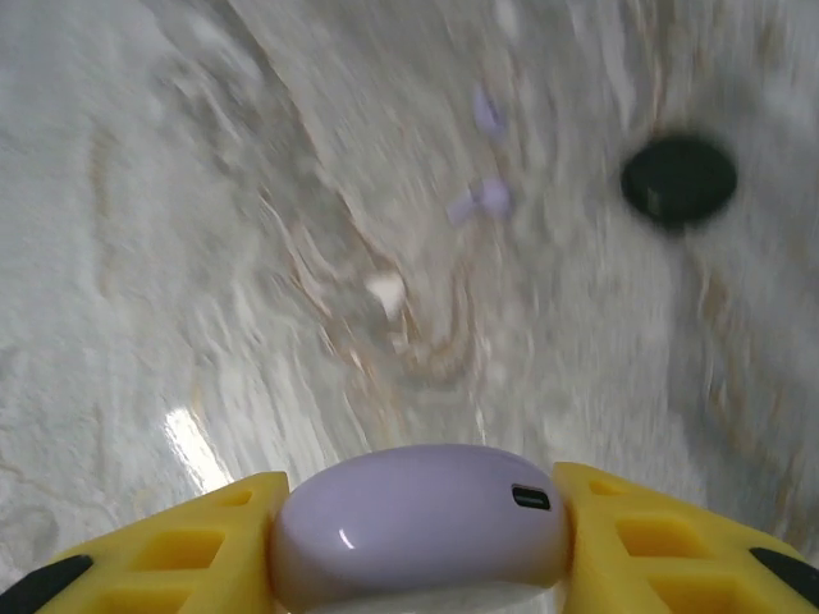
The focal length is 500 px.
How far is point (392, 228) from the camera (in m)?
0.264
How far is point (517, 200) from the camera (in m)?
0.256
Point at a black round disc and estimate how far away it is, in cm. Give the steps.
Location: (678, 179)
Endpoints: (640, 213), (719, 148)
Span in the image = sqrt((719 - 640)**2 + (213 - 148)**2) = 102 px
Actual span ~ 4.5 cm
Depth = focal length * actual span / span in the image = 500 * 4.5 / 102 = 22.1 cm
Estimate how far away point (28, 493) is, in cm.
25.7
